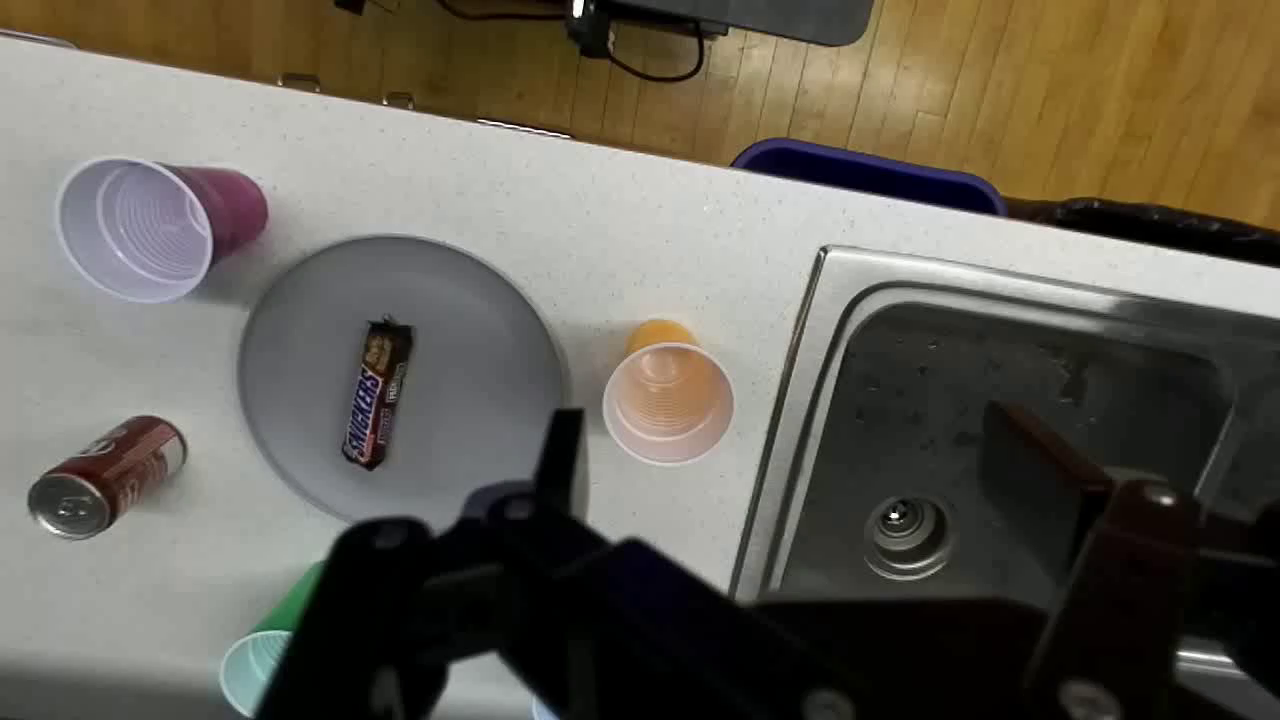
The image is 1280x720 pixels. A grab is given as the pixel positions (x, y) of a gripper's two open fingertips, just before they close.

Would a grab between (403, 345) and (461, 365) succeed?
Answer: No

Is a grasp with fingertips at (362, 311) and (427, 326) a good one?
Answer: No

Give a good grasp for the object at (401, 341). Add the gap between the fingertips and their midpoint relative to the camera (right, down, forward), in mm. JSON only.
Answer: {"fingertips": [[349, 384], [411, 399]], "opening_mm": 51, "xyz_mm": [-220, 34, 605]}

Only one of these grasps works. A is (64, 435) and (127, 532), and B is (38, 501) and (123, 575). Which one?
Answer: A

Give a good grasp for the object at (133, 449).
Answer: [[57, 448], [137, 521]]

